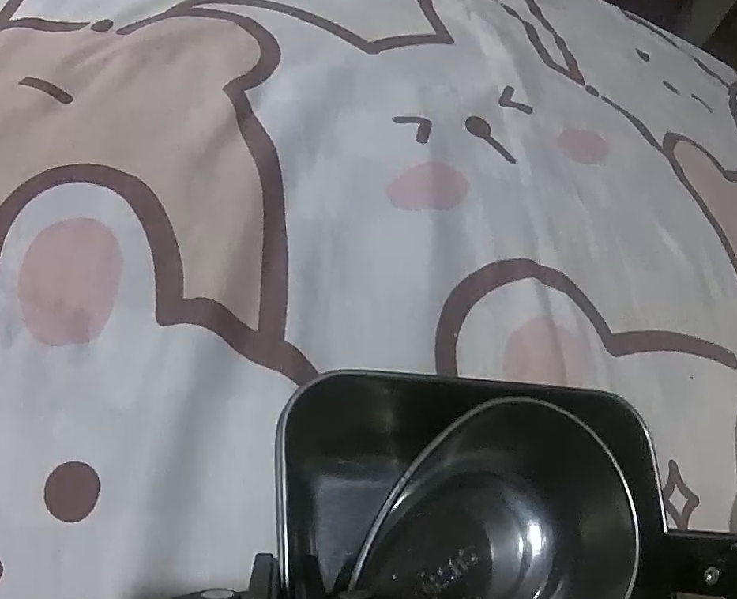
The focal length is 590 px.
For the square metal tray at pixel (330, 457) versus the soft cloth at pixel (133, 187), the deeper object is the soft cloth.
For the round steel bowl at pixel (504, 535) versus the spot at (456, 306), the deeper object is the spot at (456, 306).
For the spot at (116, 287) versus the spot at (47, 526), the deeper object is the spot at (116, 287).
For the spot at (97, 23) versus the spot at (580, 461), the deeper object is the spot at (97, 23).
